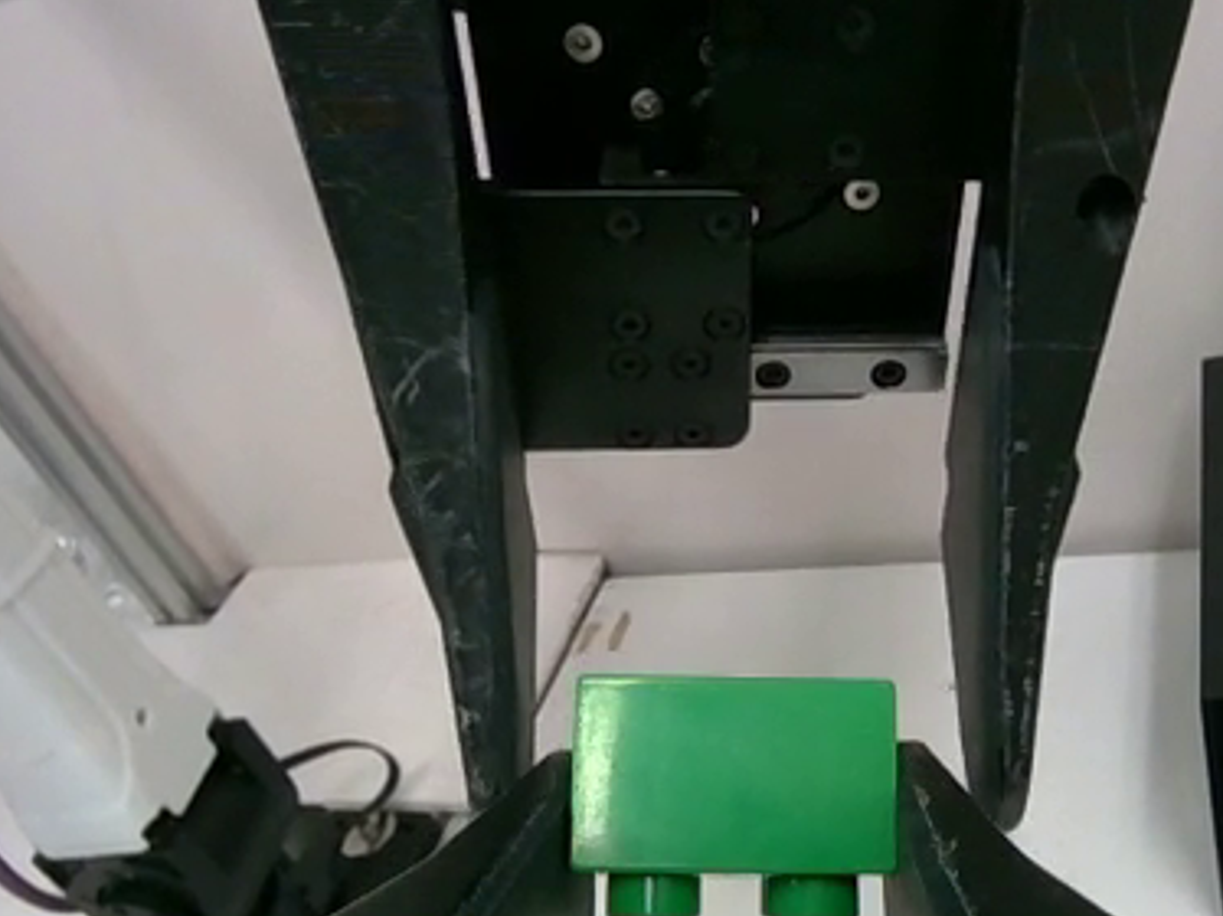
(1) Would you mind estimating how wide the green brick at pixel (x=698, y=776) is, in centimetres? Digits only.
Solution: 1.9
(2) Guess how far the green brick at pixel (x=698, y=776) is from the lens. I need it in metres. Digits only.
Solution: 0.126
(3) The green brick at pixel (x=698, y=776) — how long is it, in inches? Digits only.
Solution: 1.2
